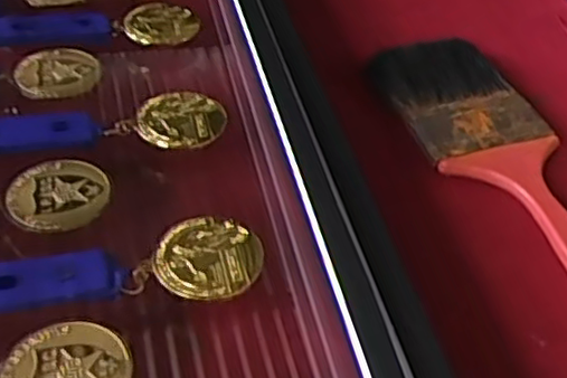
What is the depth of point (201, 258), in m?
0.339
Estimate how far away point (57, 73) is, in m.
0.429
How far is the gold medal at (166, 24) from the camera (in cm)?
48.7
